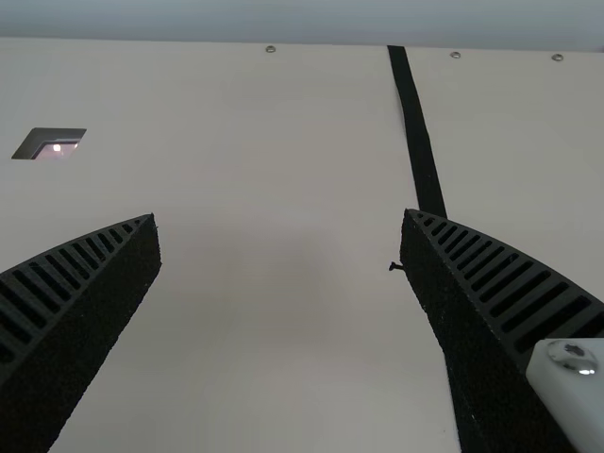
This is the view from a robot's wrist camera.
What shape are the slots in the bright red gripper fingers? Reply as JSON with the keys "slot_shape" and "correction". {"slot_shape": "long and narrow", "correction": "The gripper fingers are black, not bright red."}
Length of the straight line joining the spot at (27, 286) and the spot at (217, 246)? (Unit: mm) About 238mm
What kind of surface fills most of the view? It is a plain, smooth, pale surface.
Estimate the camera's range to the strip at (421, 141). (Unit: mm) About 401mm
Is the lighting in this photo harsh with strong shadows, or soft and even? Soft and fairly even
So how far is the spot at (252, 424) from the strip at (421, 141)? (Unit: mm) About 317mm
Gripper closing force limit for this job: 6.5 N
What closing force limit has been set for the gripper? 6.5 N
